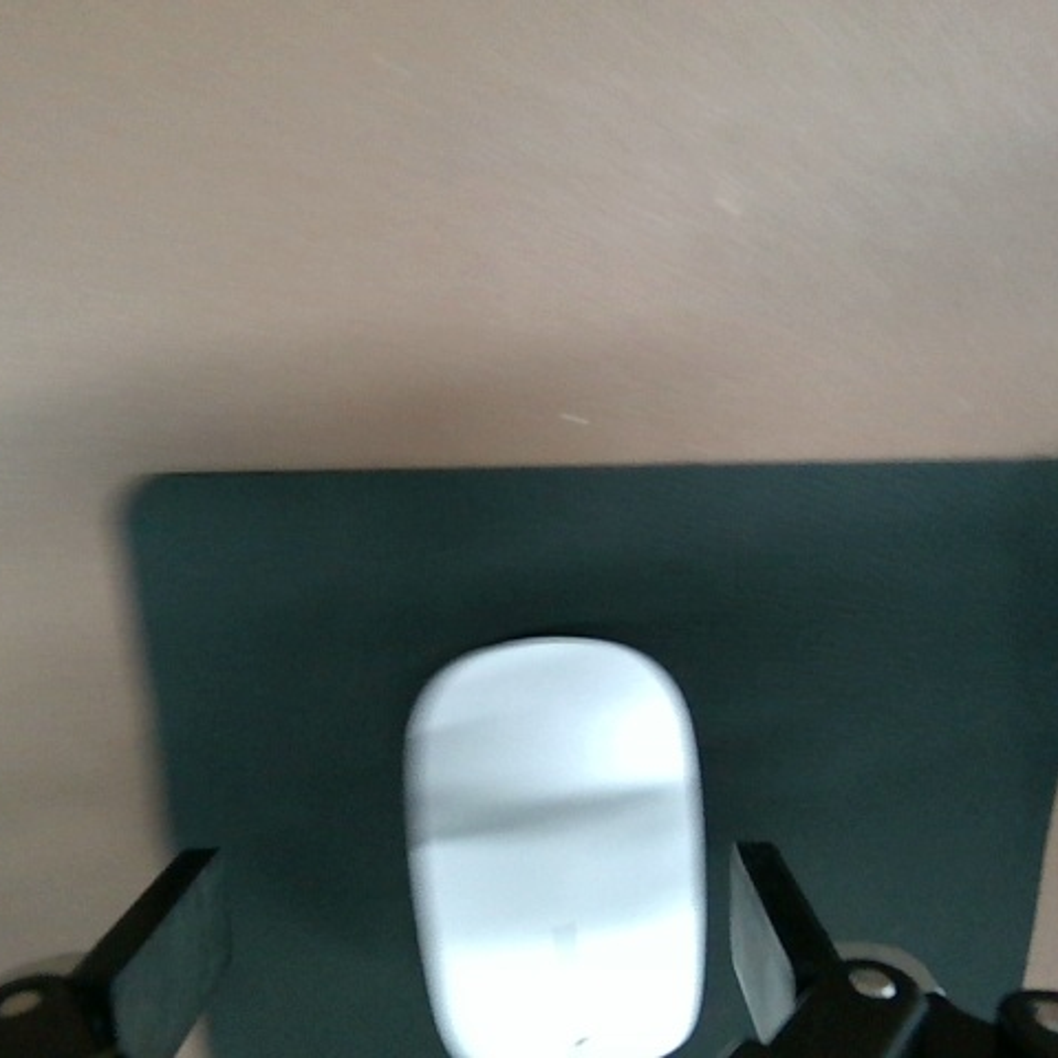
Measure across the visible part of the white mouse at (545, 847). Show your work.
True span ≈ 6.3 cm
Opposite edges: (408, 847), (704, 847)
Apparent span = 704 - 408 = 296 px
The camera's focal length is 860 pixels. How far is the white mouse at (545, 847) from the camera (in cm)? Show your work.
Distance from the camera = focal length × true span / apparent span = 860 × 6.3 / 296 = 18.3 cm
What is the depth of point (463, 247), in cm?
16.4
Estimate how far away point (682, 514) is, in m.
0.180
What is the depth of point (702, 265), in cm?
16.6
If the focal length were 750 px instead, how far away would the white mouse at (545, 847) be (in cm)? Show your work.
Distance from the camera = focal length × true span / apparent span = 750 × 6.3 / 296 = 16.0 cm
